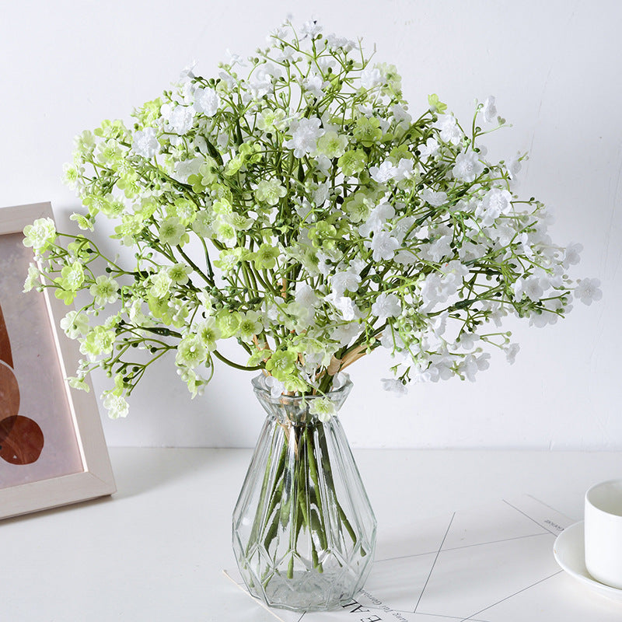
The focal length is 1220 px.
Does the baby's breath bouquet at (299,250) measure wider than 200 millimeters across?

yes

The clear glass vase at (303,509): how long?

approximately 145 millimeters

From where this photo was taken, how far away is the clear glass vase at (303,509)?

approximately 829 millimeters

